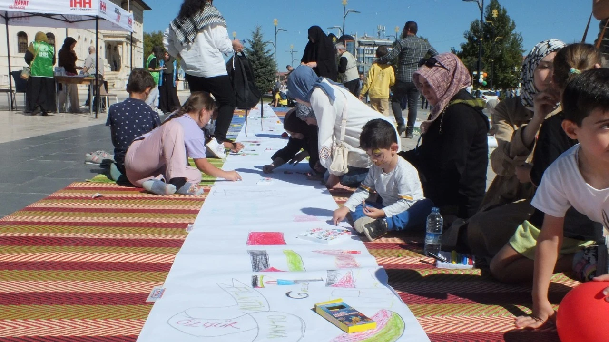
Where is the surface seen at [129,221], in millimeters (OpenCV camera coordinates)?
(-1152, 331, 3637)

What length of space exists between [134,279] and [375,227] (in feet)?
4.53

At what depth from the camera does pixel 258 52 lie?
4250 centimetres

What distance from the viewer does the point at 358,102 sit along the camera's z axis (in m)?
4.75

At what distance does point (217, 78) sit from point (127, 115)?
5.59ft

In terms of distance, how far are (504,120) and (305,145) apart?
2569mm

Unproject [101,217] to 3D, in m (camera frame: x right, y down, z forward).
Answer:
(-1.37, 0.31, 3.74)

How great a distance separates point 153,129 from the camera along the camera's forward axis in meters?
5.17

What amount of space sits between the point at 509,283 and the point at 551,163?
0.59 metres

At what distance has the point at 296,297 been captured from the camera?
2.30 m

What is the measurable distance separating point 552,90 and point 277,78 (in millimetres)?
26016

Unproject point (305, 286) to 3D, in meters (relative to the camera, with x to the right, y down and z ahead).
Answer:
(0.00, 0.50, 2.43)

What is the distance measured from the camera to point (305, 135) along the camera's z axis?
17.7ft

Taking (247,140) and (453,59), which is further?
(247,140)

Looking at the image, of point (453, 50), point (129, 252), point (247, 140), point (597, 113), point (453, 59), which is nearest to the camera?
point (597, 113)

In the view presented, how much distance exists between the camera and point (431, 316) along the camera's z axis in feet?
7.19

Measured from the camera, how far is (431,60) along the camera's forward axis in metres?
3.64

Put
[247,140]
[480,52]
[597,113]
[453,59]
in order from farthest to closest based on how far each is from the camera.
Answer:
[480,52], [247,140], [453,59], [597,113]

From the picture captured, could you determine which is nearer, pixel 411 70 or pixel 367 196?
pixel 367 196

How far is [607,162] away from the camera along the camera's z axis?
1.88 meters

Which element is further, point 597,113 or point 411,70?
point 411,70

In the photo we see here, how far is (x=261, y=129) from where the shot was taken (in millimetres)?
10641

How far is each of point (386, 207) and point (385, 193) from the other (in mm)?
167
